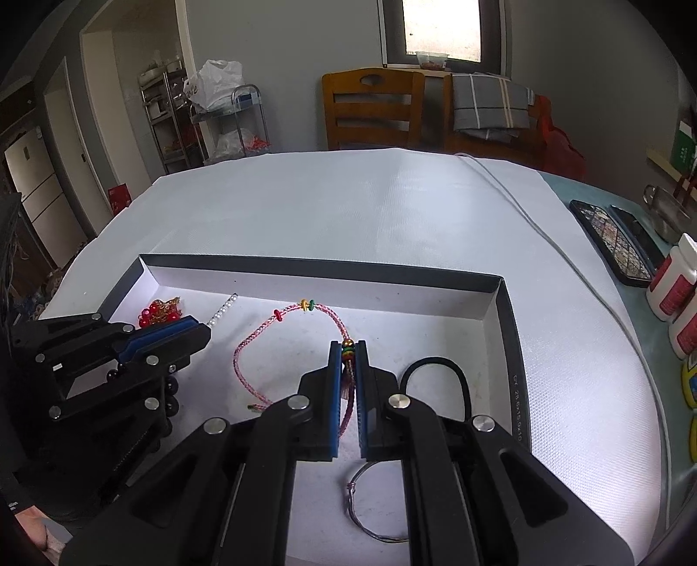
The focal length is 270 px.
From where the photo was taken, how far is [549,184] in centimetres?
31.2

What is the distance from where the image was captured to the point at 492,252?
21.4 cm

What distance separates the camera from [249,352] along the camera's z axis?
165 millimetres

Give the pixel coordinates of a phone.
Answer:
(610, 235)

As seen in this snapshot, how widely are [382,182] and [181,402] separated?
315mm

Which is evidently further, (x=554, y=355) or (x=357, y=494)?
(x=554, y=355)

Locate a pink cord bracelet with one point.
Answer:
[262,335]

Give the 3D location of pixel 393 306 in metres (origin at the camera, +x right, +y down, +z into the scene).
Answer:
(0.032, 0.014, 0.174)

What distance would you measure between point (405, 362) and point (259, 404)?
0.090 meters

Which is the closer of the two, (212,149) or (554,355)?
(554,355)

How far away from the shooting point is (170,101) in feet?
4.745

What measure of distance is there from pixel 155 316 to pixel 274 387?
113mm

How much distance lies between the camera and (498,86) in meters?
0.630

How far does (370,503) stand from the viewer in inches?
3.85

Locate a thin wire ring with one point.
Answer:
(362, 514)

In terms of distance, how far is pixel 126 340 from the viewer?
0.110m

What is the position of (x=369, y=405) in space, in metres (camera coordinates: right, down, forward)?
(0.007, 0.037, 0.076)

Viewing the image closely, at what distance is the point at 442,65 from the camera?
2.391 feet

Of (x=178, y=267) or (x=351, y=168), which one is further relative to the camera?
(x=351, y=168)

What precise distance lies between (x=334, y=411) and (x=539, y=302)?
0.186m
